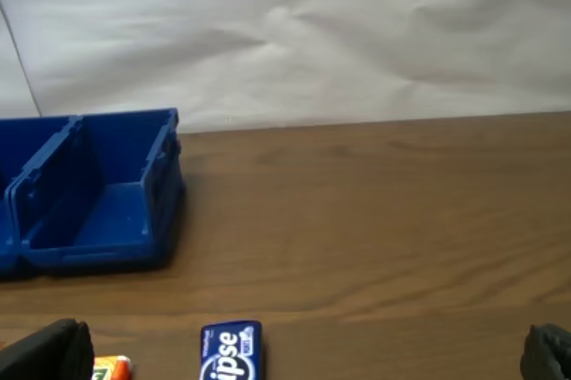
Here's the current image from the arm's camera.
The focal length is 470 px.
Q: What's the approach distance from the fingertips to the blue pack?
A: 10.3 cm
Q: How far away from the fingertips is the tray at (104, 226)?
A: 38.2 cm
Q: Does reaching the blue pack mean moving the hand left or right?
A: left
